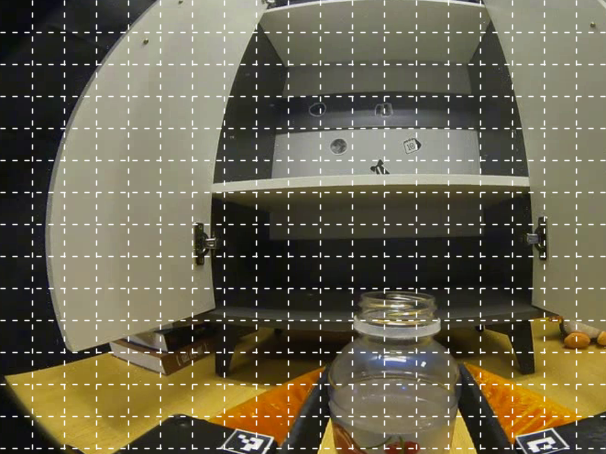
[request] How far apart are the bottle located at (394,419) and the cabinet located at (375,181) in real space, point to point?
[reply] About 29.9 cm, straight-line.
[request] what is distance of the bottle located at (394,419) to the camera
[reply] Around 8.5 cm.
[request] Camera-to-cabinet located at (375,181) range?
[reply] It's about 34.0 cm away.
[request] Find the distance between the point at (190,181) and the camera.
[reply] Depth: 34.9 cm.
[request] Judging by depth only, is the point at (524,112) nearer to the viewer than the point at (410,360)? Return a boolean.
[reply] False
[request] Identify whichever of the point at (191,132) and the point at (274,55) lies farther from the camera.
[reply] The point at (274,55) is farther.
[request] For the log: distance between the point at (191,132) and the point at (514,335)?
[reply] Around 51.6 cm.
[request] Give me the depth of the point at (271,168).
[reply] The point at (271,168) sits about 65.8 cm away.
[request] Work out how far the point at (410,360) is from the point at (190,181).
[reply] Looks like 33.6 cm.
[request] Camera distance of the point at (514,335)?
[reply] Maybe 28.4 cm.
